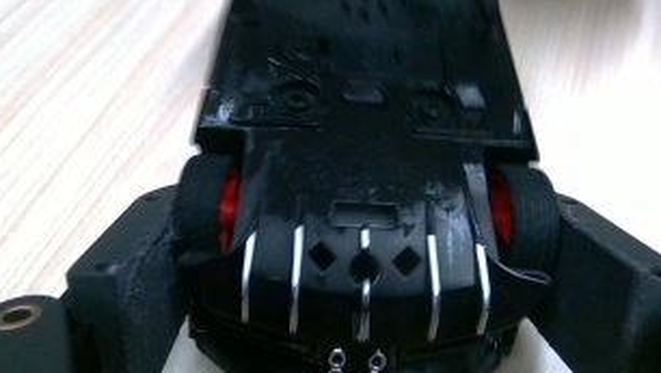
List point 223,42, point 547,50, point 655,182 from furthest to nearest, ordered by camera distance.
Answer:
point 547,50 > point 655,182 > point 223,42

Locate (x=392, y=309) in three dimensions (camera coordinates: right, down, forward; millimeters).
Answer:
(9, 18, 68)

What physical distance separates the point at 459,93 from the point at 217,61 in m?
0.045

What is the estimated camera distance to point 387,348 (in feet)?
0.239

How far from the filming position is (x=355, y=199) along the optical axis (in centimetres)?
7.2

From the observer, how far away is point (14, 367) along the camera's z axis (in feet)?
0.158

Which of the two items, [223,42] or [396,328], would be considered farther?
[223,42]

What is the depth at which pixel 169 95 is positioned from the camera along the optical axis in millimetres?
144

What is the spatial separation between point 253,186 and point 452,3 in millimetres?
57

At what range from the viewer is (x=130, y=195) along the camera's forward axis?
0.127 meters

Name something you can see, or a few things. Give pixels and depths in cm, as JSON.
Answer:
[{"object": "black toy car", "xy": [361, 173], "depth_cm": 7.5}]

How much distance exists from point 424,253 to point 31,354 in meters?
0.051

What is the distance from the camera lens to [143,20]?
0.533ft

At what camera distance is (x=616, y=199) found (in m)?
0.118

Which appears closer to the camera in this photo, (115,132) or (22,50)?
(115,132)

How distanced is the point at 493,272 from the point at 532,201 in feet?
0.047

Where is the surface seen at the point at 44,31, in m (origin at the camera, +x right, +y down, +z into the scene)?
(-0.104, -0.057, 0.164)

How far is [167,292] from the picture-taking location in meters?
0.073
